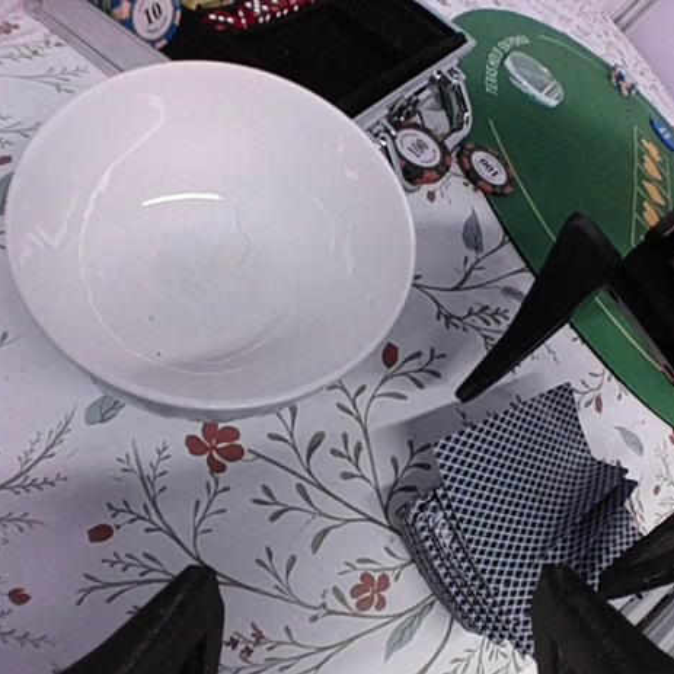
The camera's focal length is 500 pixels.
Where do I need to move, side to side and up and down, to be pointing at the white bowl at column 211, row 229? Left: 64 millimeters, up: 49 millimeters
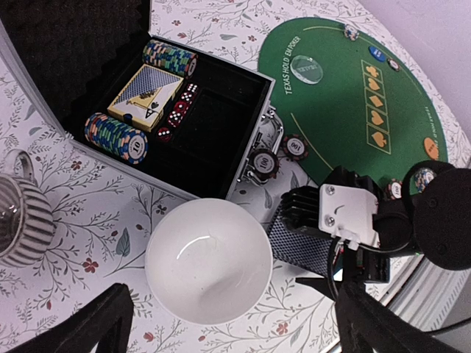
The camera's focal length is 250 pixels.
Where do I need to move, side to side and up and down, to be pointing at the case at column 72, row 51? Left: 166 millimeters, up: 114 millimeters
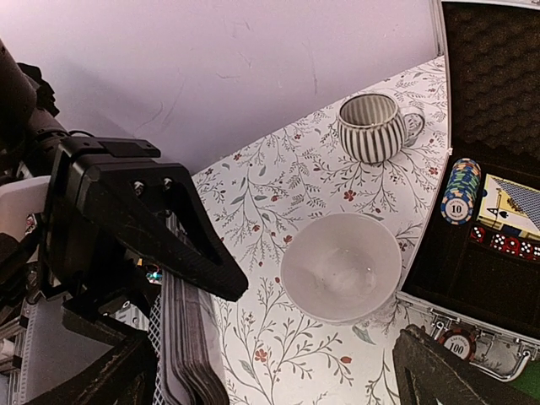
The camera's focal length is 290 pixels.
Where do I need to move, side to side and up and down, to be pointing at the striped mug? Right: 133 millimeters, up: 20 millimeters
